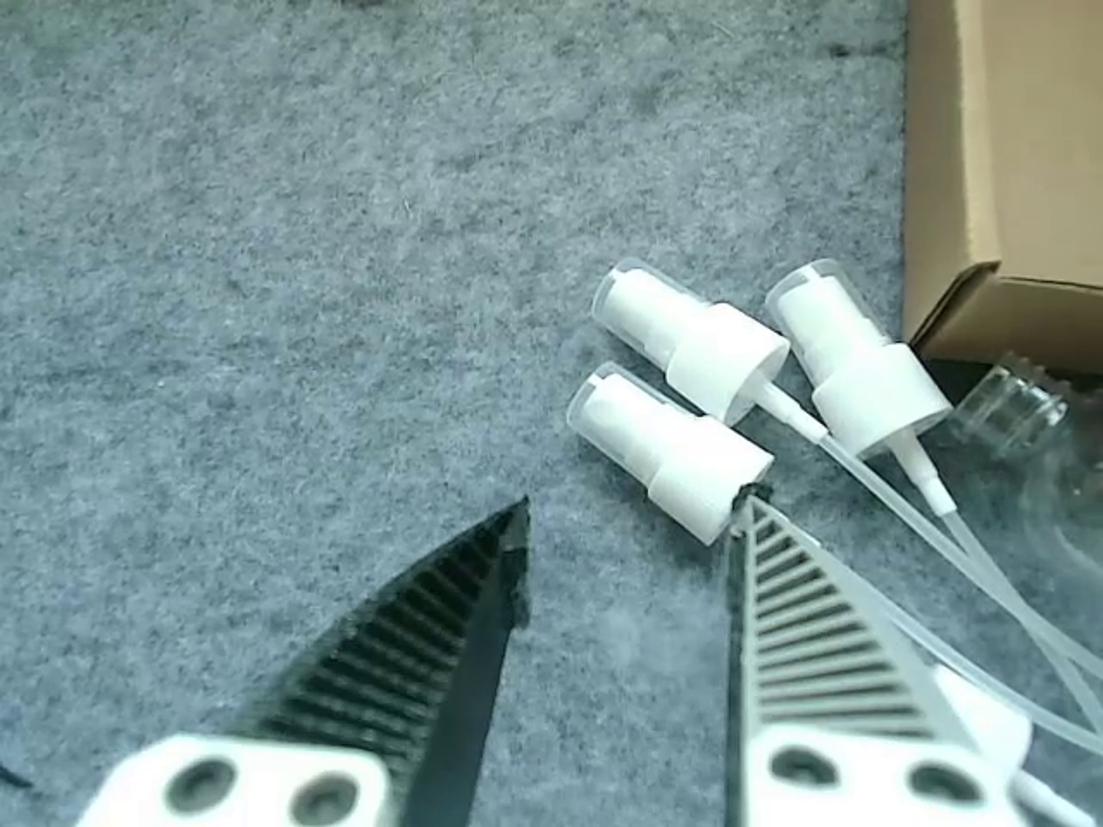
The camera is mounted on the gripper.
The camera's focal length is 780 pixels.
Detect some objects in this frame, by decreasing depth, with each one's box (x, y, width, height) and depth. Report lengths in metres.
1. white spray pump: [567, 364, 207, 180], 0.155 m
2. clear plastic bottle: [953, 355, 150, 222], 0.145 m
3. cardboard box: [905, 0, 198, 372], 0.137 m

